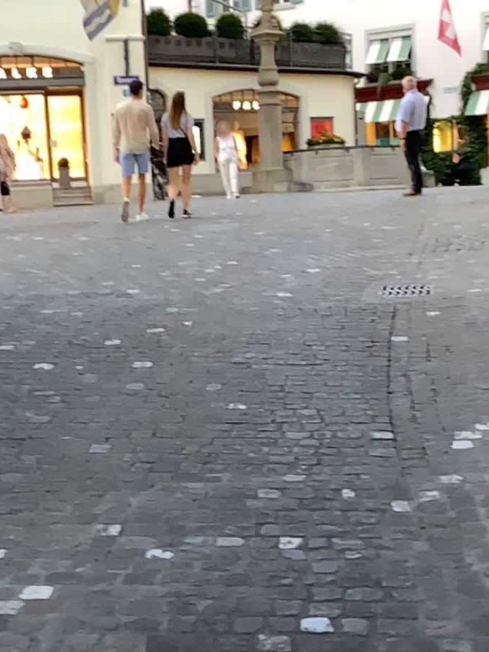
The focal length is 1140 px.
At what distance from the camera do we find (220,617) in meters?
3.22

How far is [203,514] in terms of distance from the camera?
13.1ft

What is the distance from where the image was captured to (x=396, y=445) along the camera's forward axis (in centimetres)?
466

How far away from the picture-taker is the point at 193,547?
12.2 ft

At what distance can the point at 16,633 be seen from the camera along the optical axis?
10.3 ft

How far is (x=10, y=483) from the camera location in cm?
437

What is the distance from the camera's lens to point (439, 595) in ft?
10.8
